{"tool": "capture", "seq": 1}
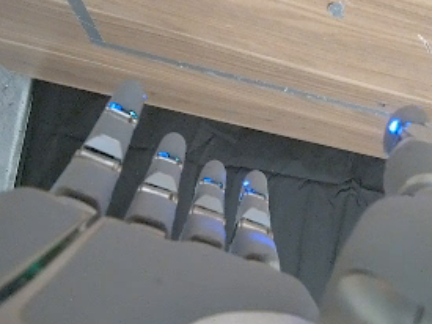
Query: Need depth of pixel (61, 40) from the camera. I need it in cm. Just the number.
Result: 52.3
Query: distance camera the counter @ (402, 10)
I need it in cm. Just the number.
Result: 27.9
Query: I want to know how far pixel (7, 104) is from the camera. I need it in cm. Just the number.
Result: 73.1
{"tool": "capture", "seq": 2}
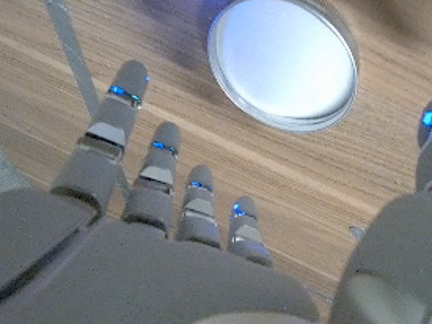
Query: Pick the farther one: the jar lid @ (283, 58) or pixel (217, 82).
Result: pixel (217, 82)
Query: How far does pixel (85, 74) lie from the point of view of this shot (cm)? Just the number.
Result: 29.8
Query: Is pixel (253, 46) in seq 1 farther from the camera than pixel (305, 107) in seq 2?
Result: Yes.
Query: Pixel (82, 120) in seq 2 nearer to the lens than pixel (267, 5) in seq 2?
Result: No.
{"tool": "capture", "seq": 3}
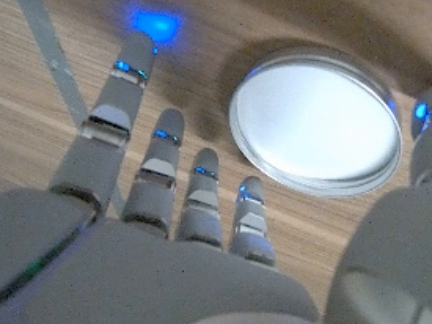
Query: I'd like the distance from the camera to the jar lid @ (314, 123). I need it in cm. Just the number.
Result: 15.7
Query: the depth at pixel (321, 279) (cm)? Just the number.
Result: 29.3
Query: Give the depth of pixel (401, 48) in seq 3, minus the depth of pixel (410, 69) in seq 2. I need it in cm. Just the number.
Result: -3.5
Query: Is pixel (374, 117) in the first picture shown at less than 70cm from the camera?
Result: Yes.
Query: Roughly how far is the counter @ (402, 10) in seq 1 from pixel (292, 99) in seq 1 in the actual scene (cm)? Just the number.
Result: 26.6
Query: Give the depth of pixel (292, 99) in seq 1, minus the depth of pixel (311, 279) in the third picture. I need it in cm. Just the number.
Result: 24.1
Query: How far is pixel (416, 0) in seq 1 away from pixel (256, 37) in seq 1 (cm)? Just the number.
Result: 16.9
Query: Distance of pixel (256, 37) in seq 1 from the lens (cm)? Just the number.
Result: 38.5
